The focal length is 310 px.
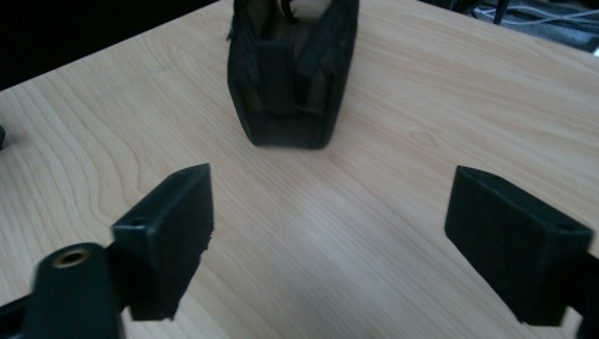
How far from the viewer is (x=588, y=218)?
0.565ft

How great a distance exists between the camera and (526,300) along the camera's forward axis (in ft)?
0.225

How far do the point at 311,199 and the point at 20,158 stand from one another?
0.707ft

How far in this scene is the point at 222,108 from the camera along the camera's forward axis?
24.9 cm

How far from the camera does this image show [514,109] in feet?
0.761

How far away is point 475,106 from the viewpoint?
23.6 cm

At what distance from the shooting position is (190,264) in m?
0.081

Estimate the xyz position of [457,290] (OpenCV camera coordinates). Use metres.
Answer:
(0.078, 0.060, 0.151)

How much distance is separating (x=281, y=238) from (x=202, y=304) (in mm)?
52

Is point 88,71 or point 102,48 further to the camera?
point 102,48

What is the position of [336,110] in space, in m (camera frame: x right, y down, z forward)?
(0.024, -0.038, 0.198)

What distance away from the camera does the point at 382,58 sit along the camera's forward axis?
0.934ft

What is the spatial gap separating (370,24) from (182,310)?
315mm

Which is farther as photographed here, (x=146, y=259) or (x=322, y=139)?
(x=322, y=139)

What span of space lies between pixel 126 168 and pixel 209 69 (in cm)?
12.3

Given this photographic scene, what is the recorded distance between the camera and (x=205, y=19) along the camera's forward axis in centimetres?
35.4

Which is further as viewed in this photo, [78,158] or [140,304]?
[78,158]
